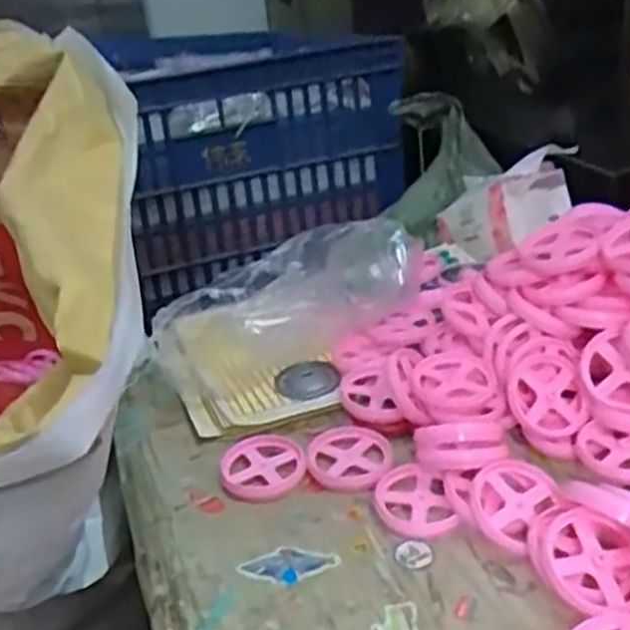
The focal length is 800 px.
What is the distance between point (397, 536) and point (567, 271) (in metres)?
0.263

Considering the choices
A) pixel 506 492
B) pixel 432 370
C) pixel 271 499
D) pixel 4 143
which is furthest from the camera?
pixel 4 143

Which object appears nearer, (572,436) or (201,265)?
(572,436)

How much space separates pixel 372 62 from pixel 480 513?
976mm

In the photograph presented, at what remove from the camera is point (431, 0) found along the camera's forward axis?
4.324ft

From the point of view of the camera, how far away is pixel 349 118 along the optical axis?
135.4cm

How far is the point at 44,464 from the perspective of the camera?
0.422 m

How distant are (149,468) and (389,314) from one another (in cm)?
26.2

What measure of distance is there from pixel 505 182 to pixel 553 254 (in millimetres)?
258

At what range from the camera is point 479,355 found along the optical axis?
2.168 ft

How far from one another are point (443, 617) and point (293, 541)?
0.118 metres

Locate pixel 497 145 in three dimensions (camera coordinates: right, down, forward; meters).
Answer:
(0.266, -0.247, 1.167)

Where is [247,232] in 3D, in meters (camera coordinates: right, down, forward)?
(-0.117, -0.143, 1.379)

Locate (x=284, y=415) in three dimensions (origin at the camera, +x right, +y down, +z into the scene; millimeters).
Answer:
(-26, 85, 680)

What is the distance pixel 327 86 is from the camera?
1.311 meters

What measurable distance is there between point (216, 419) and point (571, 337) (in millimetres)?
309

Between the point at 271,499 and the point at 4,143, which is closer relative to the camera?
the point at 271,499

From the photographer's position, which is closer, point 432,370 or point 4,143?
point 432,370

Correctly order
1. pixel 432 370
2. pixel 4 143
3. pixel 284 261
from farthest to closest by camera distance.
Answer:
pixel 4 143
pixel 284 261
pixel 432 370

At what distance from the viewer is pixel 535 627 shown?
1.530 ft

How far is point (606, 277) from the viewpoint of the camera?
2.085ft

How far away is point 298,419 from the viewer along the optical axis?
0.679 m

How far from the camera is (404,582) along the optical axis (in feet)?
1.659
